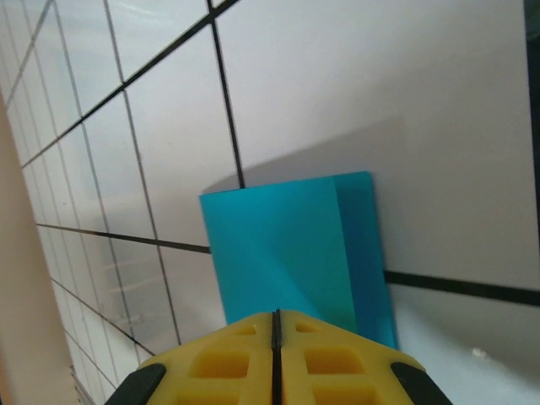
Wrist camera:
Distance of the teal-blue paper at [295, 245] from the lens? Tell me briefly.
It's roughly 102 mm from the lens.

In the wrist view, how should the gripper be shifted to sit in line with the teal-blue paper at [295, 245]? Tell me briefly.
Jog 6 mm to the right and 16 mm up.

